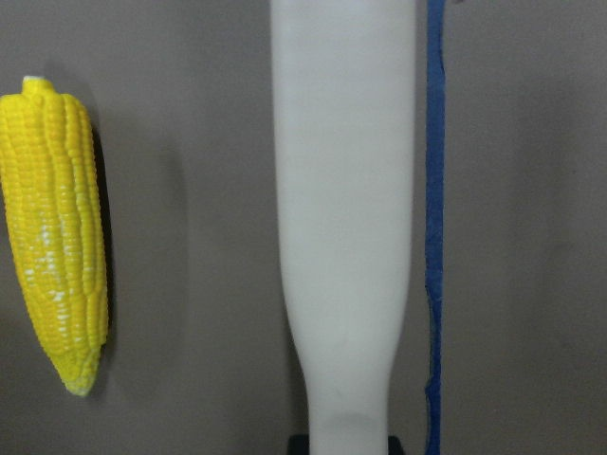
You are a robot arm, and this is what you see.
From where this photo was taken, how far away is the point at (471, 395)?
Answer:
approximately 10.4 inches
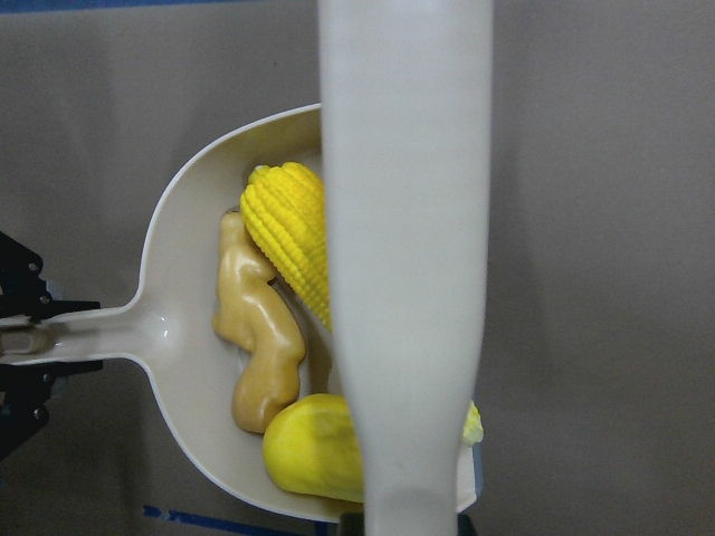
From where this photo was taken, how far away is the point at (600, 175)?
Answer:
approximately 11.9 inches
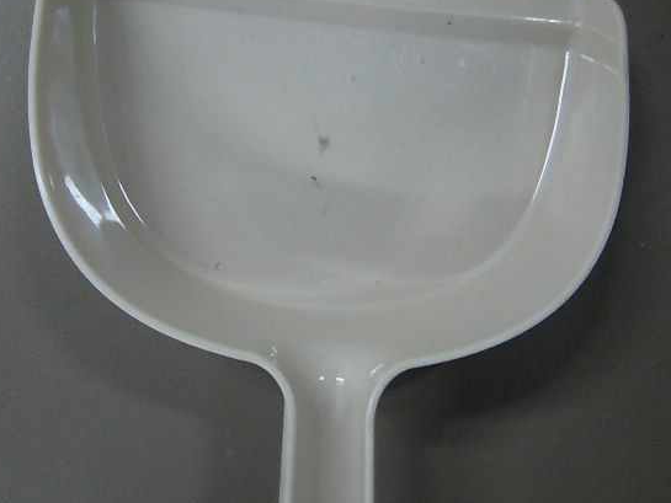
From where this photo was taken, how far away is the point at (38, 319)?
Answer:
approximately 9.4 inches
